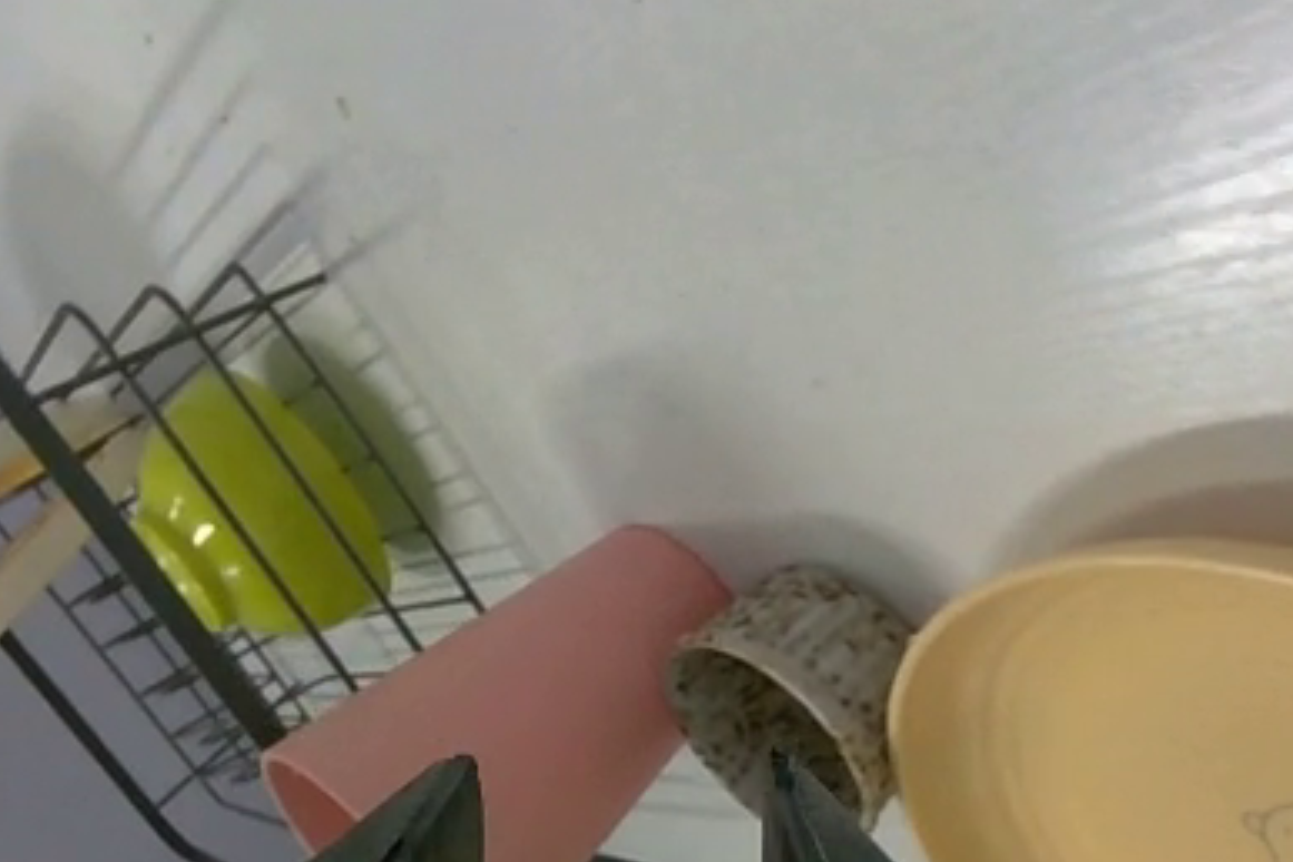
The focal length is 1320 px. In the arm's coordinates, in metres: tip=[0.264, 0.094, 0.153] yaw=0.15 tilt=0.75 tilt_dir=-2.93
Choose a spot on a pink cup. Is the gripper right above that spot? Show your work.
Pink cup: at (546, 689)
Where the gripper would land: (1232, 231)
Error right in the image ~ -0.106 m
Error up in the image ~ -0.163 m
Image right, in the arm's axes = (cos(yaw), sin(yaw)) = (cos(0.15), sin(0.15)) = (0.989, 0.149)
Image up, in the arm's axes = (-sin(yaw), cos(yaw)) = (-0.149, 0.989)
Move = error right * image right + error up * image up = -0.106 * (0.989, 0.149) + (-0.163) * (-0.149, 0.989) = (-0.081, -0.177) m
Target = tip + move = (0.264, 0.094) + (-0.081, -0.177) = (0.183, -0.083) m
Length of the move = sqrt((-0.081)**2 + (-0.177)**2) = 0.195 m
Lined up (within 0.02 m)? 0.195 >= 0.02, so no
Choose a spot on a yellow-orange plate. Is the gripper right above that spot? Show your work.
Yellow-orange plate: at (1227, 780)
Where the gripper would land: (1232, 231)
Error right in the image ~ 0.045 m
Error up in the image ~ -0.117 m
Image right, in the arm's axes = (cos(yaw), sin(yaw)) = (cos(0.15), sin(0.15)) = (0.989, 0.149)
Image up, in the arm's axes = (-sin(yaw), cos(yaw)) = (-0.149, 0.989)
Move = error right * image right + error up * image up = 0.045 * (0.989, 0.149) + (-0.117) * (-0.149, 0.989) = (0.062, -0.109) m
Target = tip + move = (0.264, 0.094) + (0.062, -0.109) = (0.326, -0.015) m
Length of the move = sqrt(0.062**2 + (-0.109)**2) = 0.125 m
Lined up (within 0.02 m)? 0.125 >= 0.02, so no
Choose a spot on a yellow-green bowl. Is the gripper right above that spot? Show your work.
Yellow-green bowl: at (309, 522)
Where the gripper would land: (1232, 231)
Error right in the image ~ -0.250 m
Error up in the image ~ -0.218 m
Image right, in the arm's axes = (cos(yaw), sin(yaw)) = (cos(0.15), sin(0.15)) = (0.989, 0.149)
Image up, in the arm's axes = (-sin(yaw), cos(yaw)) = (-0.149, 0.989)
Move = error right * image right + error up * image up = -0.250 * (0.989, 0.149) + (-0.218) * (-0.149, 0.989) = (-0.215, -0.253) m
Target = tip + move = (0.264, 0.094) + (-0.215, -0.253) = (0.049, -0.159) m
Length of the move = sqrt((-0.215)**2 + (-0.253)**2) = 0.332 m
Lined up (within 0.02 m)? 0.332 >= 0.02, so no
